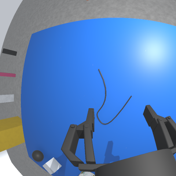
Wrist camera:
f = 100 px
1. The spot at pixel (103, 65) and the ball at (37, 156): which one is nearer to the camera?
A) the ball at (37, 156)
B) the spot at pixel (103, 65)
B)
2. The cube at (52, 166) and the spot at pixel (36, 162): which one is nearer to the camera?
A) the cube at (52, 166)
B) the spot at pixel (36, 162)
A)
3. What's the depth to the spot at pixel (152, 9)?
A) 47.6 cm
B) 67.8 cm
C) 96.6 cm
B)
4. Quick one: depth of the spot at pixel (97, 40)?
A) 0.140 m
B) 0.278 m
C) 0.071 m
B)
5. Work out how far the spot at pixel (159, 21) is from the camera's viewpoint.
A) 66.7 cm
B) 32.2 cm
A)
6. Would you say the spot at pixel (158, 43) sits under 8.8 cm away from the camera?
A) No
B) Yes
A)
